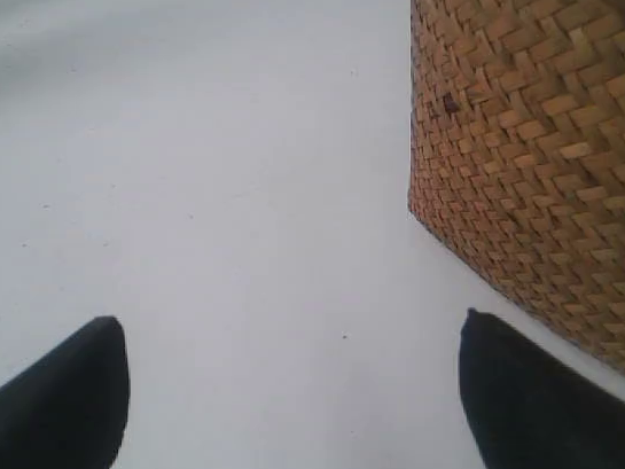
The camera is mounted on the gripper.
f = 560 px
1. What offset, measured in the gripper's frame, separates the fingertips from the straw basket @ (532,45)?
right 67 millimetres / up 58 millimetres / forward 61 millimetres
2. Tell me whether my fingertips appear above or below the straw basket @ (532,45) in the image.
below
